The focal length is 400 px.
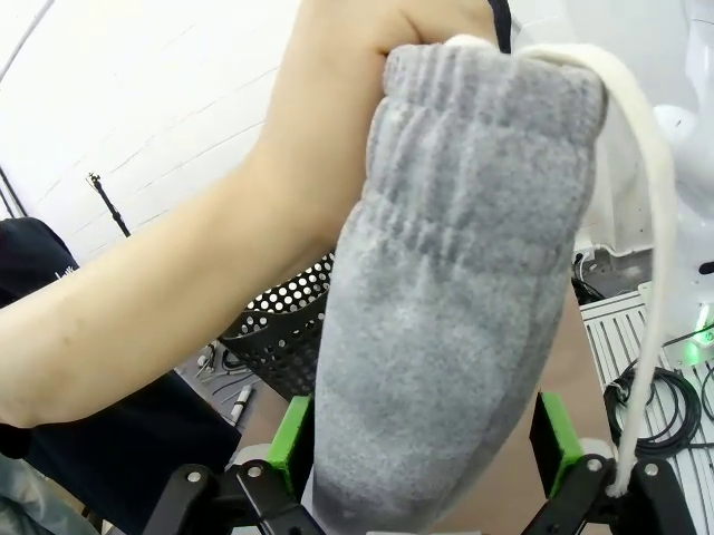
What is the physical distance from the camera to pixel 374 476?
0.091 m

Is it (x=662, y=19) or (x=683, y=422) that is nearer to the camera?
(x=683, y=422)

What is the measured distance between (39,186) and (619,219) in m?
3.516

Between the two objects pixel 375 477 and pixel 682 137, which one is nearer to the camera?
pixel 375 477

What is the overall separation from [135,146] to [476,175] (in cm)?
234.1

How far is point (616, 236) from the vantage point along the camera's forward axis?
1619 mm

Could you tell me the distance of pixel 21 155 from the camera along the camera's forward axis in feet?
6.658

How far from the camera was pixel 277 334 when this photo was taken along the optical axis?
0.537 m

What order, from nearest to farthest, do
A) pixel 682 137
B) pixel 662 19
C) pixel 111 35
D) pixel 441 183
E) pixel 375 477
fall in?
pixel 441 183 < pixel 375 477 < pixel 682 137 < pixel 662 19 < pixel 111 35

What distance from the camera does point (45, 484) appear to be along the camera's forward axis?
50.47 inches

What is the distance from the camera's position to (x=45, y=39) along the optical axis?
1515 millimetres

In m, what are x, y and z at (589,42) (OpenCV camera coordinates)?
(0.948, -0.933, 1.254)

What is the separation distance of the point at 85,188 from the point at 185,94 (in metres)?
1.049

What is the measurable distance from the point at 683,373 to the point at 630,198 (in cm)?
132.4

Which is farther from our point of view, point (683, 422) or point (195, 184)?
point (195, 184)

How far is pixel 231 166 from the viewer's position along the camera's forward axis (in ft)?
6.250

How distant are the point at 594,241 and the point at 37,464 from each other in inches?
82.95

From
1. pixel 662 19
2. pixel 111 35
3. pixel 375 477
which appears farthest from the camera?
pixel 111 35

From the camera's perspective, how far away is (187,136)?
1.854 m

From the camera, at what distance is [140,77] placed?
1691 mm

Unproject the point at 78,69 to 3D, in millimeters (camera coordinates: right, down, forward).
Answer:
(-1547, -1130, 1661)

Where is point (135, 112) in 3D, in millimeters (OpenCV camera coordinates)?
(-1175, -854, 1809)

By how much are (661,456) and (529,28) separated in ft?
5.108
